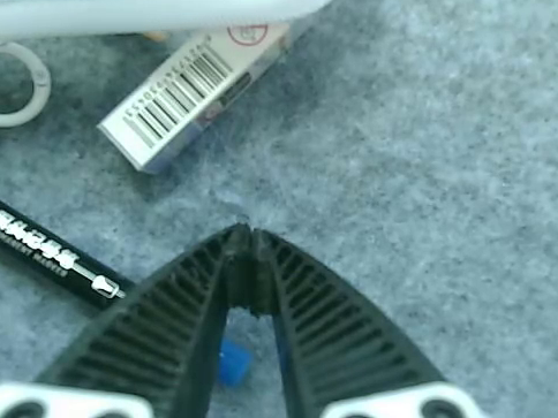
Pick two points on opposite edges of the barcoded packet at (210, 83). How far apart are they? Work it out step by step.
True size ≈ 1.9 cm
Edge pixels: (177, 48), (230, 104)
Apparent size = √((230 − 177)² + (104 − 48)²) = 77 px
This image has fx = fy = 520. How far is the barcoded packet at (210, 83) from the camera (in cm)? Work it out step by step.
Depth = focal length × true size ÷ apparent size = 520 × 1.9 ÷ 77 = 12.8 cm
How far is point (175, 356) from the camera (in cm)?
8.6
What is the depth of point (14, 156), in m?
0.139
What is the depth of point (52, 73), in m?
0.142
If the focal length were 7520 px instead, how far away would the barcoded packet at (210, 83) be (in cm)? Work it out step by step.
Depth = focal length × true size ÷ apparent size = 7520 × 1.9 ÷ 77 = 185.6 cm
